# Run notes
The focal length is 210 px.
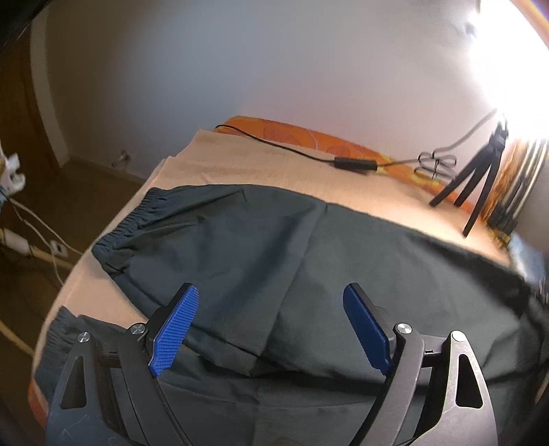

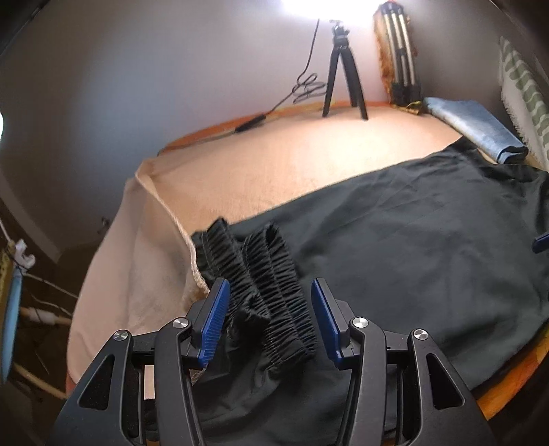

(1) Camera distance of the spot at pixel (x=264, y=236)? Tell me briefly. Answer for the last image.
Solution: Looks like 16.8 cm.
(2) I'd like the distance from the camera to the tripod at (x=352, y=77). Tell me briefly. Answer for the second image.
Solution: Depth: 30.6 cm.
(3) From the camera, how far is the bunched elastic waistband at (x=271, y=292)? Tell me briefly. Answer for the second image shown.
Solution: I'd say 13.9 cm.
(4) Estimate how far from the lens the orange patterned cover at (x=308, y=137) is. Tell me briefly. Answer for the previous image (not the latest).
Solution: About 35.0 cm.
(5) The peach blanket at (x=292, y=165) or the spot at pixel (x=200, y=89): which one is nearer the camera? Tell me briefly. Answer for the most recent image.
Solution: The peach blanket at (x=292, y=165) is the nearer one.
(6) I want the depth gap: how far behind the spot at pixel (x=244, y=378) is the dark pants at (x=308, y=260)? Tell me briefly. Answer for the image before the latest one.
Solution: My estimate is 5.4 cm.
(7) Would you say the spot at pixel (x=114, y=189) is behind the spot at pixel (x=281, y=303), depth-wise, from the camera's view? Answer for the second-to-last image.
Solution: Yes.
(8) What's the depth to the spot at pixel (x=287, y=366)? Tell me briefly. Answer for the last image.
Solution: Roughly 10.9 cm from the viewpoint.
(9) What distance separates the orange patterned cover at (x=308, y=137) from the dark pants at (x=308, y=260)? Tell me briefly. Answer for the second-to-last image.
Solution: Just about 26.5 cm.
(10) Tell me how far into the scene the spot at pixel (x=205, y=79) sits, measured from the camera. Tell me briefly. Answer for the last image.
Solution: Close to 39.7 cm.
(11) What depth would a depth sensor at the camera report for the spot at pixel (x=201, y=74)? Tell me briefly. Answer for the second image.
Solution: 38.6 cm or so.
